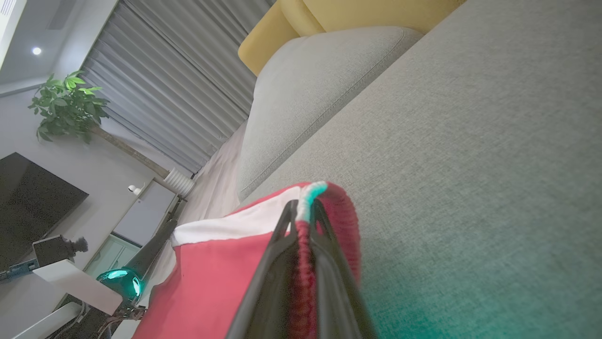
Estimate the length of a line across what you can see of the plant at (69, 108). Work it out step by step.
Real span ≈ 75.2 cm
Endpoints: (45, 140), (86, 86)
Span in the image = √((86 - 45)² + (140 - 86)²) = 68 px
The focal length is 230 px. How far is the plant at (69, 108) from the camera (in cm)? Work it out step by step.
Depth = focal length · real span / span in the image = 230 · 75.2 / 68 = 254.4 cm
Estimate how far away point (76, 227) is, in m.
2.104
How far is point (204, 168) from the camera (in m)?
3.644
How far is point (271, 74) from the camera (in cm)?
127.5
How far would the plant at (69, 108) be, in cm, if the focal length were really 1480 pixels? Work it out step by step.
Depth = focal length · real span / span in the image = 1480 · 75.2 / 68 = 1636.7 cm
